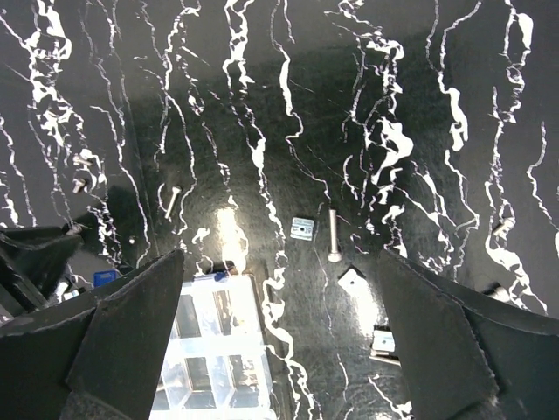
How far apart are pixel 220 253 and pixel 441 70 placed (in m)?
0.263

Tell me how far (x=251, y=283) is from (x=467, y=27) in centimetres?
29.8

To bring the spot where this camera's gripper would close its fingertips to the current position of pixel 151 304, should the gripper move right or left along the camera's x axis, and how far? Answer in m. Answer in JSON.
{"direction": "left", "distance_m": 0.042}

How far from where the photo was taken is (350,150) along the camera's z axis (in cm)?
31.1

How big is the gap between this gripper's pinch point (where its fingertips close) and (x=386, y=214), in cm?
19.2

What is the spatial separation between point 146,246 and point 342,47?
277 millimetres

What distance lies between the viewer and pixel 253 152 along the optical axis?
1.075 feet

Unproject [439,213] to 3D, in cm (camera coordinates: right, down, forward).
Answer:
(14.0, 0.0, 30.5)

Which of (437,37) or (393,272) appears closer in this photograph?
(393,272)

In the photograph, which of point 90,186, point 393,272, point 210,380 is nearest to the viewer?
point 393,272

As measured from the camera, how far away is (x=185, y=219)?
352 millimetres

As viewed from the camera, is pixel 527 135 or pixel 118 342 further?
pixel 527 135

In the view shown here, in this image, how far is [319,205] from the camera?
12.75 inches

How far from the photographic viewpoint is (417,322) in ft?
0.347

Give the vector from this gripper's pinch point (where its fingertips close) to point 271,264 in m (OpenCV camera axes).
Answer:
(-0.010, 0.031, 0.193)

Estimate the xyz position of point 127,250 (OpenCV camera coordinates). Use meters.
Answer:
(-0.170, 0.040, 0.371)

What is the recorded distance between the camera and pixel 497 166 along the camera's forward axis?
0.951 ft

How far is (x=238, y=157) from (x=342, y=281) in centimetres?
15.5

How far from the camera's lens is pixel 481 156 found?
29.1 centimetres

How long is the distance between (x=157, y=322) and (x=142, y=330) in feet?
0.041

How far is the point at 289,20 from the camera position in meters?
0.303

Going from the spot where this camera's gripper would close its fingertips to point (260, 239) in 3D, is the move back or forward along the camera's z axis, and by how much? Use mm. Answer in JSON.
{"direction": "forward", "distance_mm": 191}

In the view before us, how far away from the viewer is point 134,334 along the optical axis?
0.100 meters

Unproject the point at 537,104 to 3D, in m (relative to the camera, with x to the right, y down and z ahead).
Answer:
(0.209, -0.089, 0.277)

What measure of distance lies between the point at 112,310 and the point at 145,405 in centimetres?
4.2

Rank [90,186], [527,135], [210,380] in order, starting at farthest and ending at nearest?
[90,186]
[210,380]
[527,135]

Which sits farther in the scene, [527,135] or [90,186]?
[90,186]
